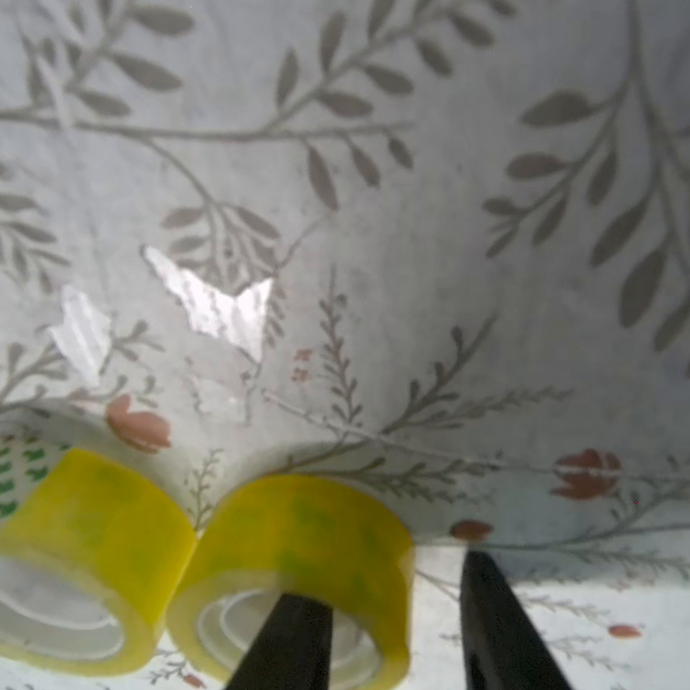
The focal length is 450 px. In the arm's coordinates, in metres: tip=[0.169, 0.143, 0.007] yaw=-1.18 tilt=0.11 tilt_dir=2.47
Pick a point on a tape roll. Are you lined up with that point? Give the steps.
Tape roll: pixel (304, 536)
Going straight down, the gripper lands at: (405, 578)
Offset right in the picture ≈ -0.018 m
Offset up in the picture ≈ 0.022 m
Picture right, in the arm's axes = (cos(yaw), sin(yaw)) = (cos(-1.18), sin(-1.18)) = (0.381, -0.925)
Picture up, in the arm's axes = (-sin(yaw), cos(yaw)) = (0.925, 0.381)
Move = offset right × picture right + offset up × picture up = -0.018 × (0.381, -0.925) + 0.022 × (0.925, 0.381) = (0.013, 0.025) m
Goal = tip + move = (0.169, 0.143) + (0.013, 0.025) = (0.182, 0.168) m
Distance to move = √(0.013² + 0.025²) = 0.028 m
Lined up (within 0.02 m)? 0.028 ≥ 0.02, so no
